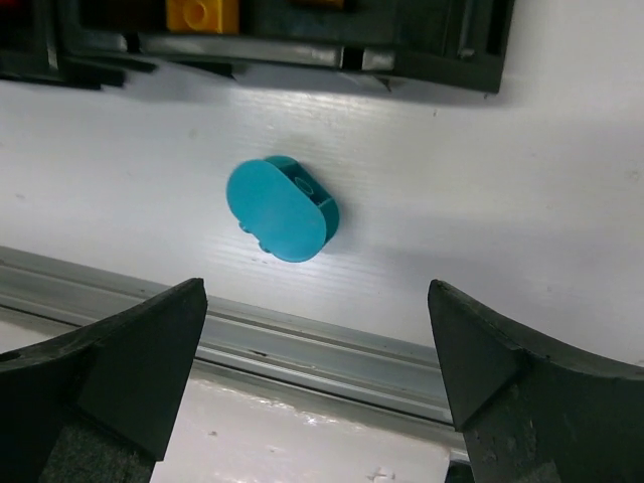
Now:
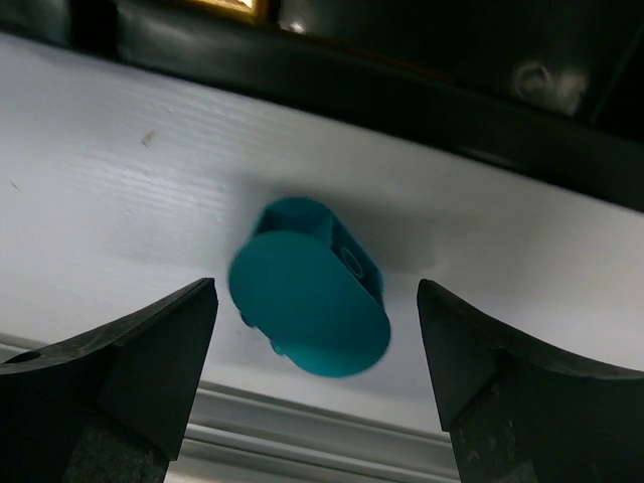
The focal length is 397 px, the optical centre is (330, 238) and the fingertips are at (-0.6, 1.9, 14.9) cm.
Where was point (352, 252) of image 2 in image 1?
[308, 182]
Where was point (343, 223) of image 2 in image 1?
[305, 168]
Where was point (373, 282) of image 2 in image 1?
[323, 200]
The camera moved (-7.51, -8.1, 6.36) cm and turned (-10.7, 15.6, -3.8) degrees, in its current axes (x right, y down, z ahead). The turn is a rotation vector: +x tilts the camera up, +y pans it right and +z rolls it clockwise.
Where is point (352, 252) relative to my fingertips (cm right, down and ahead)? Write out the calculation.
Same point in image 1: (308, 182)
Lens distortion: small
Corrected for the turn = (308, 182) rotated by (10.7, -15.6, 3.8) degrees = (198, 92)
Shift in y = 92 - 252 = -160 px
Pixels from centre = 92 - 238 = -146 px
Depth = (focal length · move down - pixels from centre · move ahead) / shift = (397 · (-8.1) - (-146) · 6.36) / (-160) = (-3215.7 - (-928.56)) / (-160) = -2287.14 / (-160) = 14.3 cm
Right of the camera = (x - centre x) · depth / focal length = (352 - 330) · 14.3 / 397 = 0.8 cm
Down from the camera = (y - centre y) · depth / focal length = (252 - 238) · 14.3 / 397 = 0.5 cm
From the fingertips = (right, down, depth) - fingertips = (0.8, 0.5, 14.3) - (-0.6, 1.9, 14.9) = (1.4, -1.4, -0.6) cm
Would closing now pinch that exact spot? maybe
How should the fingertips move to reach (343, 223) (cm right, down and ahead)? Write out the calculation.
Same point in image 1: (305, 168)
Lens distortion: small
Corrected for the turn = (305, 168) rotated by (10.7, -15.6, 3.8) degrees = (195, 76)
Shift in x = 195 - 343 = -148 px
Pixels from centre = 195 - 330 = -135 px
Depth = (focal length · move right - pixels from centre · move ahead) / shift = (397 · (-7.51) - (-135) · 6.36) / (-148) = (-2981.47 - (-858.6)) / (-148) = -2122.87 / (-148) = 14.3 cm
Right of the camera = (x - centre x) · depth / focal length = (343 - 330) · 14.3 / 397 = 0.5 cm
Down from the camera = (y - centre y) · depth / focal length = (223 - 238) · 14.3 / 397 = -0.5 cm
From the fingertips = (right, down, depth) - fingertips = (0.5, -0.5, 14.3) - (-0.6, 1.9, 14.9) = (1.1, -2.4, -0.6) cm
Would closing now pinch that exact spot? no
